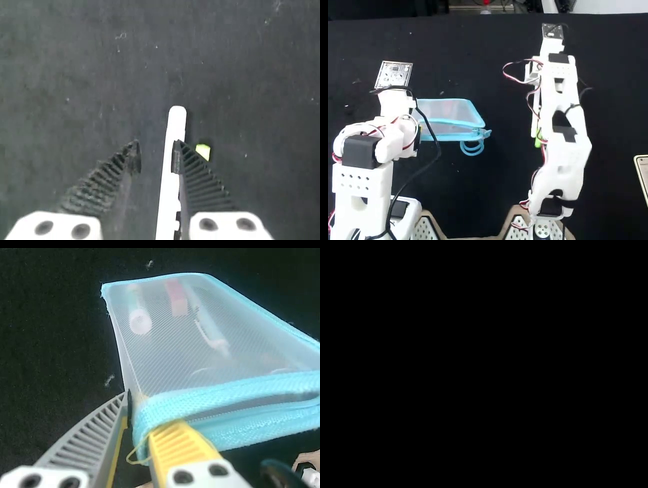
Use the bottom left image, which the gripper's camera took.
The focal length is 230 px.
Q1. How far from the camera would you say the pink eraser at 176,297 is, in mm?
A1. 257 mm.

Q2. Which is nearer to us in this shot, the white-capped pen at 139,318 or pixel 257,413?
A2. Pixel 257,413.

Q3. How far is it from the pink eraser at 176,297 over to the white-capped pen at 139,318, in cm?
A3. 5.6 cm.

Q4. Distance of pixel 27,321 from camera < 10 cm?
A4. No.

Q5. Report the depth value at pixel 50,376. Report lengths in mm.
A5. 275 mm.

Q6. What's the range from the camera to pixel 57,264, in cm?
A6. 28.5 cm.

